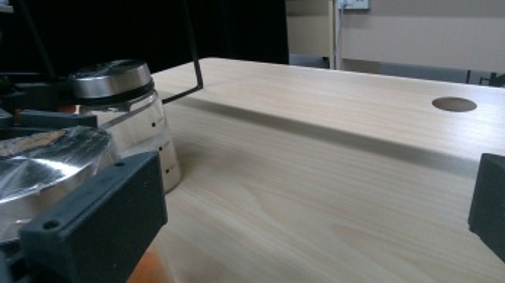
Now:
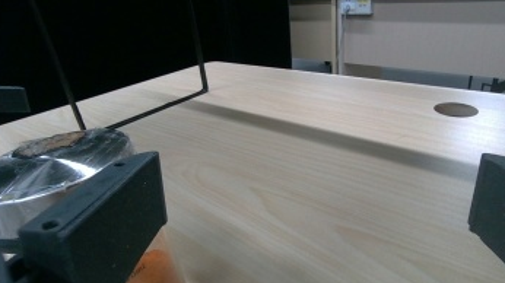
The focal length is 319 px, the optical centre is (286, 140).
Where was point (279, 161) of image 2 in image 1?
[275, 158]
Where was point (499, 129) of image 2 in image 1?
[498, 123]
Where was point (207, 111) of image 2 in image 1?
[203, 108]
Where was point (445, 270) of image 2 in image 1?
[444, 269]
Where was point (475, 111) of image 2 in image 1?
[473, 105]
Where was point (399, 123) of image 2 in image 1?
[396, 118]
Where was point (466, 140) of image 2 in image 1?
[464, 135]
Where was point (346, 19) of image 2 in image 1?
[343, 14]
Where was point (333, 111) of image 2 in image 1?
[330, 107]
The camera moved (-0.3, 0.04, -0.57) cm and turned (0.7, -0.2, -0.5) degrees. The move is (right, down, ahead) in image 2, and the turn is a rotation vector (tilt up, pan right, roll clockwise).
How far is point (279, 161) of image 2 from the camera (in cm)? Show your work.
Same point in image 1: (275, 158)
Lens distortion: small
Corrected for the turn = (275, 158) rotated by (-0.7, 0.2, 0.5) degrees = (276, 162)
Parallax in x = 276 − 279 = -3 px, too small to triangulate
Estimated depth ≈ 29.9 cm
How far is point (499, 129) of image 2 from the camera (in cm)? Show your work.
Same point in image 1: (498, 123)
Lens distortion: small
Corrected for the turn = (498, 123) rotated by (-0.7, 0.2, 0.5) degrees = (500, 129)
Parallax in x = 500 − 499 = 1 px, too small to triangulate
Estimated depth ≈ 33.9 cm
